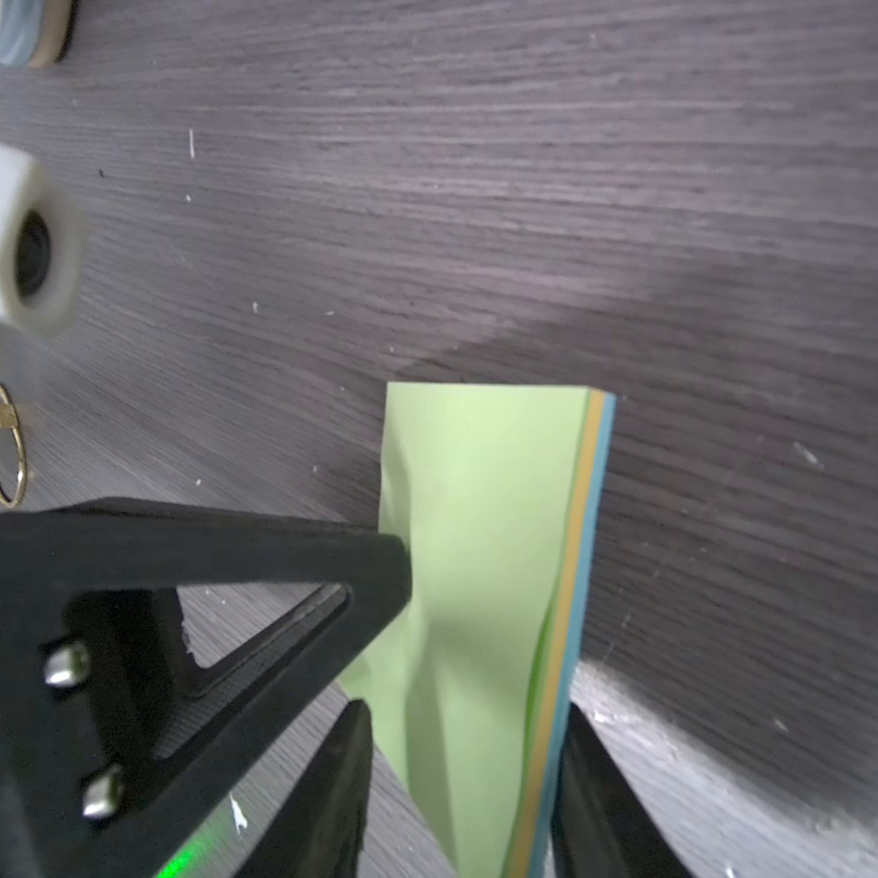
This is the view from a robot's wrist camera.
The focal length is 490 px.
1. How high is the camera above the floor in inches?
4.2
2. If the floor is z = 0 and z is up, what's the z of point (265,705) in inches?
1.9
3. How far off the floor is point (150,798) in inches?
2.7
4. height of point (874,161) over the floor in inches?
0.0
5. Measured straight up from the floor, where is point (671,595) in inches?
0.0
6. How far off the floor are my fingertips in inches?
1.2
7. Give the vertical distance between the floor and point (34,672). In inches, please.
3.1
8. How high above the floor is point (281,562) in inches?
1.7
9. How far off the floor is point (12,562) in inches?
3.2
